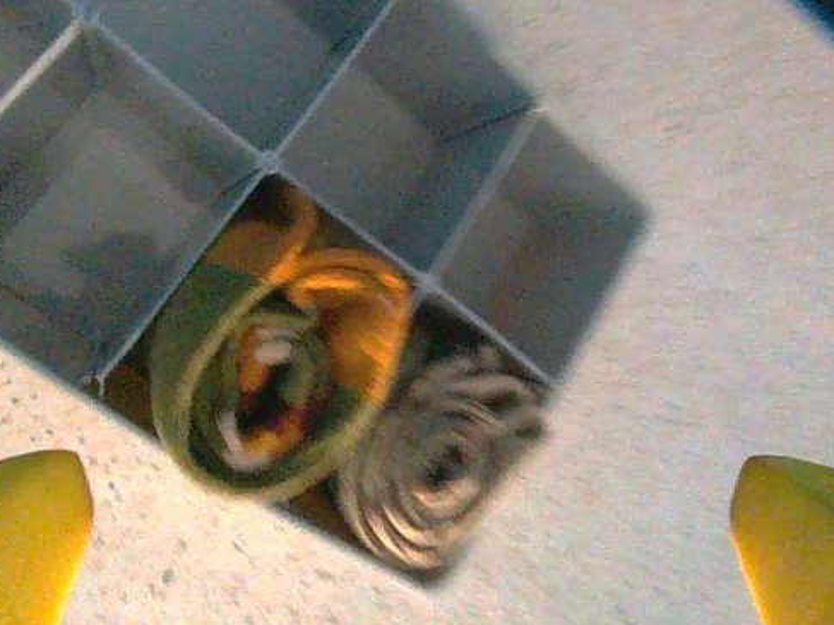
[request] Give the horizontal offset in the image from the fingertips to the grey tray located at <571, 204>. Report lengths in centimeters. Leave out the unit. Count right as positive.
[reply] 6.6
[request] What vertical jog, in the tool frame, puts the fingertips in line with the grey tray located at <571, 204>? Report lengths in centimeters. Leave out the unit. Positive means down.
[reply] 3.7
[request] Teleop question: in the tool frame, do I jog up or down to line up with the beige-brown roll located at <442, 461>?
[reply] down
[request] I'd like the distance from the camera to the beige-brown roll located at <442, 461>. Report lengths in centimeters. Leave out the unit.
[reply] 19.9
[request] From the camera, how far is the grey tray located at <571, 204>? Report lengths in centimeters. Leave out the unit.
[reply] 27.5
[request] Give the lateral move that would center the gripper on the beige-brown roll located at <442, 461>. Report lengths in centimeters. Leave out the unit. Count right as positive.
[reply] 1.0
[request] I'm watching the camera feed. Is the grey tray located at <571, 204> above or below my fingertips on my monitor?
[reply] above
